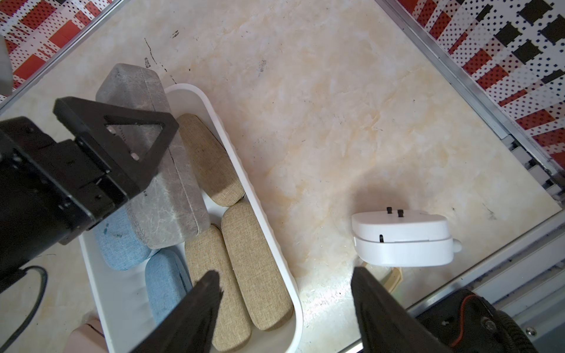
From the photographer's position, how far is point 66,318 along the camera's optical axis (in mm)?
352

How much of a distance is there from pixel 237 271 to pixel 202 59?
1.173ft

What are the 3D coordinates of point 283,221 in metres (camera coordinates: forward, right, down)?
(0.308, 0.002, 0.069)

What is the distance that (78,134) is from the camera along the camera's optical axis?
132mm

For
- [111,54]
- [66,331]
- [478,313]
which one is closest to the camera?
[478,313]

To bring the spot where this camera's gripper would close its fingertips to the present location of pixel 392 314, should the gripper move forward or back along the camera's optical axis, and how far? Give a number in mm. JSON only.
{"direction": "back", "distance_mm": 29}

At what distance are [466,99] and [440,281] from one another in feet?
0.79

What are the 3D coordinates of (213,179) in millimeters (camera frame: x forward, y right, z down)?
(292, -102, 6)

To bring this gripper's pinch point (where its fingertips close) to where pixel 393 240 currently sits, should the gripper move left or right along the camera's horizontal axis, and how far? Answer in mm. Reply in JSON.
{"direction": "right", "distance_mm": 108}

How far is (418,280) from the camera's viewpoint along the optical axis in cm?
26.4

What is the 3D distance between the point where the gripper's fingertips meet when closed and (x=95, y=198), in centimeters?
13.5

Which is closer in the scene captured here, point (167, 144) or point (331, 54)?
point (167, 144)

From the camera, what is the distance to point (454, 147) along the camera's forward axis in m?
0.28

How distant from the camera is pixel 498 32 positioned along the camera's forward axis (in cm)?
26.3

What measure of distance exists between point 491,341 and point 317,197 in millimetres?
246

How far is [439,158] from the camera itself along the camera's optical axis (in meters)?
0.28

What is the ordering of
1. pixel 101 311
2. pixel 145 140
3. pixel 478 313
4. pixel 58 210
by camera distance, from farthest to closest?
pixel 101 311 → pixel 478 313 → pixel 145 140 → pixel 58 210

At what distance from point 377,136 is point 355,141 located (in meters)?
0.03

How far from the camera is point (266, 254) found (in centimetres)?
27.4

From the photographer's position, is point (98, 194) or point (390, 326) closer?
point (390, 326)

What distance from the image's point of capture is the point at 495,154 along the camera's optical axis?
0.27 m

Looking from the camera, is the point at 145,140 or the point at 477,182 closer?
the point at 145,140

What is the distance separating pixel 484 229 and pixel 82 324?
0.65 meters

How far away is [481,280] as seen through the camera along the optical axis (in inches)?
9.99

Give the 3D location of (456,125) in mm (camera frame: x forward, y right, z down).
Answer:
(281, 248, -64)

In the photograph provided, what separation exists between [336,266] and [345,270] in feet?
0.04

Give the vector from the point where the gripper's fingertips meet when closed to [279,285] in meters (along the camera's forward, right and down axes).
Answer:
(0.170, -0.005, 0.088)
